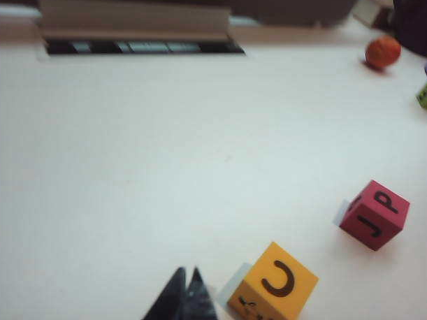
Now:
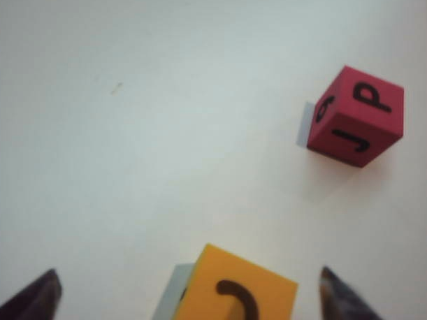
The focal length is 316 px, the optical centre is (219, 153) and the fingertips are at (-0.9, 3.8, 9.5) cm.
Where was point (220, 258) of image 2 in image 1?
[278, 251]
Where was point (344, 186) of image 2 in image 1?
[361, 257]
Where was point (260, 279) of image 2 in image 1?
[298, 268]
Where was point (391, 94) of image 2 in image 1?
[399, 203]
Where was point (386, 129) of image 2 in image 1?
[392, 222]
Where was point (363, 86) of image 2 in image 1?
[382, 194]
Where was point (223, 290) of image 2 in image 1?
[278, 265]
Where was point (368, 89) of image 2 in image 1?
[385, 197]
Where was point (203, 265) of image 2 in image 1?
[268, 251]
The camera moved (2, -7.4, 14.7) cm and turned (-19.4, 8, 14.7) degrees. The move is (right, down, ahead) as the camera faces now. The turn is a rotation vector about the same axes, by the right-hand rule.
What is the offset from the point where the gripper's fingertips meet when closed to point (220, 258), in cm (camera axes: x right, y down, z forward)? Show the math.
In image 1: (278, 251)
Lens distortion: small
With the camera's turn undone = (278, 251) rotated by (19.4, -8, -14.7) degrees = (240, 130)
Disparity in y = 130 − 258 = -128 px
Pixels from centre = 130 − 153 = -23 px
Depth = (focal length × move down − pixels from centre × move ahead) ÷ disparity = (316 × (-7.4) − (-23) × 14.7) ÷ (-128) = (-2338.4 − (-338.1)) ÷ (-128) = -2000.3 ÷ (-128) = 15.6 cm
Right of the camera = (x − centre x) × depth ÷ focal length = (220 − 219) × 15.6 ÷ 316 = 0.0 cm
Down from the camera = (y − centre y) × depth ÷ focal length = (258 − 153) × 15.6 ÷ 316 = 5.2 cm
From the fingertips = (right, down, depth) − fingertips = (0.0, 5.2, 15.6) − (-0.9, 3.8, 9.5) = (0.9, 1.4, 6.1) cm
Between the fingers? no
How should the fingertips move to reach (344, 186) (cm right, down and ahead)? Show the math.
In image 1: (361, 257)
Lens distortion: small
With the camera's turn undone = (361, 257) rotated by (19.4, -8, -14.7) degrees = (314, 115)
Disparity in y = 115 − 186 = -71 px
Pixels from centre = 115 − 153 = -38 px
Depth = (focal length × move down − pixels from centre × move ahead) ÷ disparity = (316 × (-7.4) − (-38) × 14.7) ÷ (-71) = (-2338.4 − (-558.6)) ÷ (-71) = -1779.8 ÷ (-71) = 25.1 cm
Right of the camera = (x − centre x) × depth ÷ focal length = (344 − 219) × 25.1 ÷ 316 = 9.9 cm
Down from the camera = (y − centre y) × depth ÷ focal length = (186 − 153) × 25.1 ÷ 316 = 2.6 cm
From the fingertips = (right, down, depth) − fingertips = (9.9, 2.6, 25.1) − (-0.9, 3.8, 9.5) = (10.8, -1.2, 15.6) cm
Between the fingers? no
